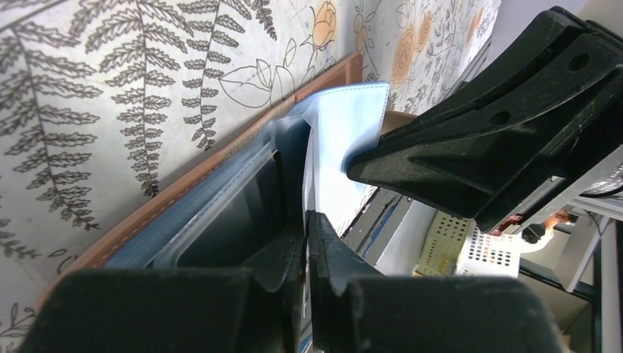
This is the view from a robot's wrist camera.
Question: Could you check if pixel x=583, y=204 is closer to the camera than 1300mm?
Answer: yes

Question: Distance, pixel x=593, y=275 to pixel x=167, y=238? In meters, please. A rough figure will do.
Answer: 5.35m

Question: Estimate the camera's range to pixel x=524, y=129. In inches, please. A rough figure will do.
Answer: 6in

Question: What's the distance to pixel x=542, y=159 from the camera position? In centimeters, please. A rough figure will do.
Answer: 15cm

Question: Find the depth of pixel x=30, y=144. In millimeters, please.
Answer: 62mm

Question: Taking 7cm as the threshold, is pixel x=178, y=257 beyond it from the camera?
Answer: yes

